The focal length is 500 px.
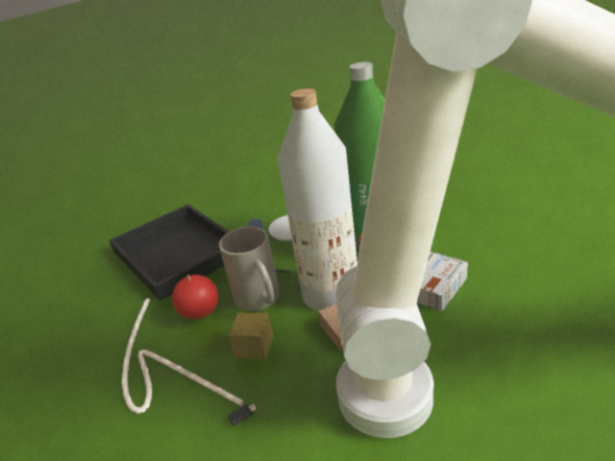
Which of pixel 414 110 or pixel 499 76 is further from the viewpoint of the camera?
pixel 499 76

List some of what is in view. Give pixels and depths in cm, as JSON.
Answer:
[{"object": "tray", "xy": [171, 249], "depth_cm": 92.2}, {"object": "mug", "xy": [250, 268], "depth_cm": 70.9}, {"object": "plug", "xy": [241, 414], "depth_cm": 58.7}]

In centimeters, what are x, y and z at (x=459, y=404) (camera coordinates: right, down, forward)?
(17.3, 19.8, 56.8)

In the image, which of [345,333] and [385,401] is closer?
[345,333]

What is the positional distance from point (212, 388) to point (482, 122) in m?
0.94

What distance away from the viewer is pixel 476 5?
1.049 ft

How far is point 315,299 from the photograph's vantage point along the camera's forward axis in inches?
28.40

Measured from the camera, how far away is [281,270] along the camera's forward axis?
32.26 inches

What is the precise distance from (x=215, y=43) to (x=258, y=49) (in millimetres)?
355

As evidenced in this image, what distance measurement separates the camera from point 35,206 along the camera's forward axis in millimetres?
1166

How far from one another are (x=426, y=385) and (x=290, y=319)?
0.24 metres

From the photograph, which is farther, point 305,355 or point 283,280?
point 283,280

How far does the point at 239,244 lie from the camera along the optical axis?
76.4 centimetres

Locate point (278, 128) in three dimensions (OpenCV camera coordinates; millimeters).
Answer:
(-81, -283, 1382)

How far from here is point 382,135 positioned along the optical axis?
1.330 feet

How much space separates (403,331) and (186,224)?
627 millimetres

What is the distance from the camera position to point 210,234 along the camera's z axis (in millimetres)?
947

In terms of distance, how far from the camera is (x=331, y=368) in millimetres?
638
